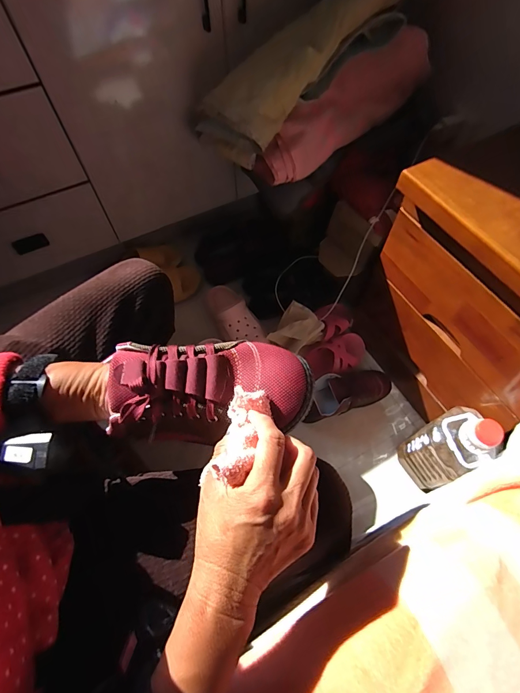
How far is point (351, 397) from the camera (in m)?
0.814
